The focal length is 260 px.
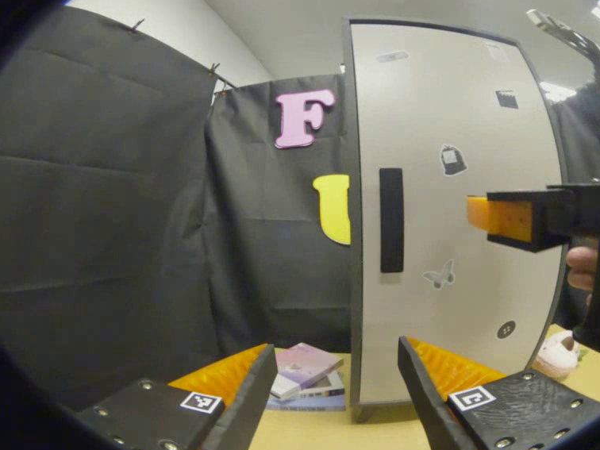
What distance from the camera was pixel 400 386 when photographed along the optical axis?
1.172ft

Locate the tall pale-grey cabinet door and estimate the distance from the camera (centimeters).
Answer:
(455, 216), 31.1 centimeters

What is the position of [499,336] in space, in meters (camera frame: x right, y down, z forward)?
(0.349, 0.239, 0.311)

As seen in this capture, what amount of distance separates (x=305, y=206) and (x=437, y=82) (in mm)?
767

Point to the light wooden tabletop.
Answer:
(313, 446)

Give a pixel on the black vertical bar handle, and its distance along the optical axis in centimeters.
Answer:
(391, 220), 31.2 centimeters

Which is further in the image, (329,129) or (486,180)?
(329,129)

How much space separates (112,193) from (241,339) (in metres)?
0.838

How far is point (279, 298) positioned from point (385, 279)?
0.720 meters

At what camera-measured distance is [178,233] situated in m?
0.911

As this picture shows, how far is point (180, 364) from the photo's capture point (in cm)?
78.7

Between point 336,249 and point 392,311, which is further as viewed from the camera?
point 336,249

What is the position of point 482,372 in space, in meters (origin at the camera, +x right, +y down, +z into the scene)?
(0.077, 0.077, 0.071)

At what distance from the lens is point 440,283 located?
1.060 feet

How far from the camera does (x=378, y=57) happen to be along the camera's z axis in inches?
12.48

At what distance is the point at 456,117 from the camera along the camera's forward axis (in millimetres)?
298

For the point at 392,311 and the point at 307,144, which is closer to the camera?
the point at 392,311

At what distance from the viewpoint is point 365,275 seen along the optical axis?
1.126 feet

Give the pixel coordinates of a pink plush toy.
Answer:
(559,355)

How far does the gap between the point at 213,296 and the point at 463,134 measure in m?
1.080

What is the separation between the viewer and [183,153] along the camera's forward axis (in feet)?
3.111
